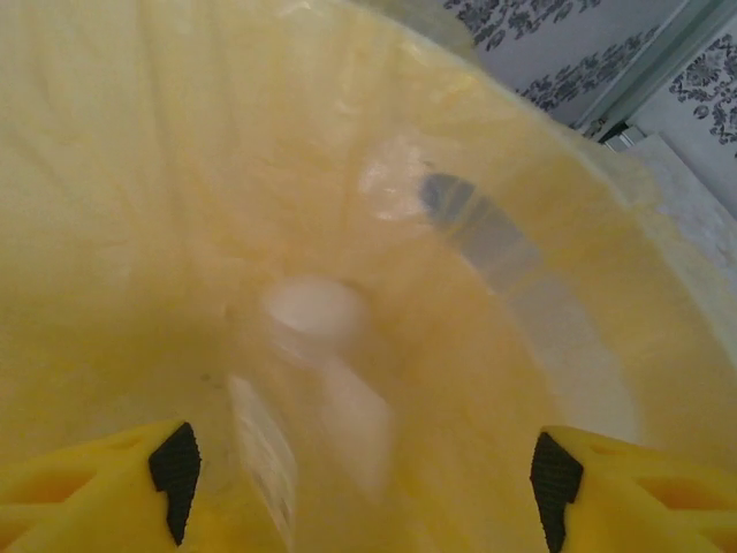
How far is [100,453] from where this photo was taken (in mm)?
75

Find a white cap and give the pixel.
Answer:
(317,328)

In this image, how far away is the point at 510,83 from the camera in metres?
0.342

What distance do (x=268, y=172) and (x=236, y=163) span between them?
0.040 feet

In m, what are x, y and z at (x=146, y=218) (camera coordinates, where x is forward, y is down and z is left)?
(0.183, -0.025, 0.087)

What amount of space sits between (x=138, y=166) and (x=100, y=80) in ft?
0.128

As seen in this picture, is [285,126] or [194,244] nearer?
[285,126]

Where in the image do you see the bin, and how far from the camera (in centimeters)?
[138, 173], 16.6 centimeters

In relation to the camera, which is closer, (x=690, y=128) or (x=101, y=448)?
(x=101, y=448)

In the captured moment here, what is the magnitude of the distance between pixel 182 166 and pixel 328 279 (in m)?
0.080

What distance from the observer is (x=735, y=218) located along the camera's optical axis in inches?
18.79

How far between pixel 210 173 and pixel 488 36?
0.632 feet

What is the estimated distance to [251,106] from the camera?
0.144m

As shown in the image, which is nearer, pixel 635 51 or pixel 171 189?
pixel 171 189

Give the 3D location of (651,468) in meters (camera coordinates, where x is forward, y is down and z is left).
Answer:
(0.072, 0.030, -0.046)

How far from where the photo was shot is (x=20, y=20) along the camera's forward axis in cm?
10.9

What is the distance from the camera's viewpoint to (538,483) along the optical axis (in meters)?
0.093

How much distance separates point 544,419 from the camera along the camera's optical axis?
0.145 meters

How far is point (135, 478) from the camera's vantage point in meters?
0.070
